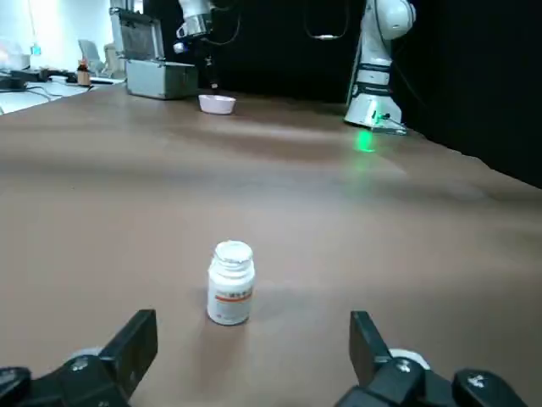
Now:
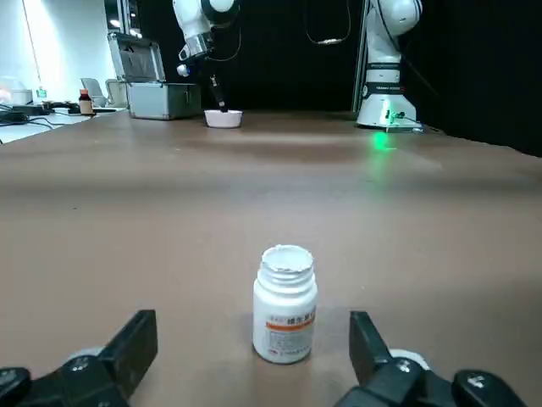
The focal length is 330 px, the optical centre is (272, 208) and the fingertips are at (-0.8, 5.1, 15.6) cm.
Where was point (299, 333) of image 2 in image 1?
[238, 304]
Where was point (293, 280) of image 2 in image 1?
[235, 267]
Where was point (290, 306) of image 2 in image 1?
[232, 285]
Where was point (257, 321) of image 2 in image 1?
[210, 294]
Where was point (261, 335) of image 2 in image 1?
[211, 304]
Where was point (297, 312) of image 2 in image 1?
[236, 290]
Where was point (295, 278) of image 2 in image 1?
[237, 266]
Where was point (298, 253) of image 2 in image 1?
[241, 248]
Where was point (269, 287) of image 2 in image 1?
[218, 272]
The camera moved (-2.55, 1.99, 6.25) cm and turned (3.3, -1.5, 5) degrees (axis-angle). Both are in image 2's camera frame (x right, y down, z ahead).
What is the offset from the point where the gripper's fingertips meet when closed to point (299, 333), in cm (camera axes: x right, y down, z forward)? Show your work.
In image 1: (238, 304)
Lens distortion: small
Without the rotation = (238, 304) rotated by (-3.3, 1.5, -5) degrees = (256, 327)
Shift in x = 256 − 299 = -43 px
Pixels from centre = 256 − 272 = -16 px
Depth = (focal length × move right − pixels from centre × move ahead) ÷ shift = (330 × (-2.55) − (-16) × 6.25) ÷ (-43) = (-841.5 − (-100)) ÷ (-43) = -741.5 ÷ (-43) = 17.2 cm
Right of the camera = (x − centre x) × depth ÷ focal length = (299 − 272) × 17.2 ÷ 330 = 1.4 cm
Down from the camera = (y − centre y) × depth ÷ focal length = (333 − 208) × 17.2 ÷ 330 = 6.5 cm
Offset = (right, down, depth) − fingertips = (1.4, 6.5, 17.2) − (-0.8, 5.1, 15.6) = (2.2, 1.4, 1.6) cm
Between the fingers? maybe
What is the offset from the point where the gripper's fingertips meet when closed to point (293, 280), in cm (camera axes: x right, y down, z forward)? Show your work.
In image 1: (235, 267)
Lens distortion: small
Without the rotation = (235, 267) rotated by (-3.3, 1.5, -5) degrees = (249, 289)
Shift in x = 249 − 293 = -44 px
Pixels from centre = 249 − 272 = -23 px
Depth = (focal length × move right − pixels from centre × move ahead) ÷ shift = (330 × (-2.55) − (-23) × 6.25) ÷ (-44) = (-841.5 − (-143.75)) ÷ (-44) = -697.75 ÷ (-44) = 15.9 cm
Right of the camera = (x − centre x) × depth ÷ focal length = (293 − 272) × 15.9 ÷ 330 = 1.0 cm
Down from the camera = (y − centre y) × depth ÷ focal length = (280 − 208) × 15.9 ÷ 330 = 3.5 cm
Offset = (right, down, depth) − fingertips = (1.0, 3.5, 15.9) − (-0.8, 5.1, 15.6) = (1.8, -1.6, 0.3) cm
Between the fingers? maybe
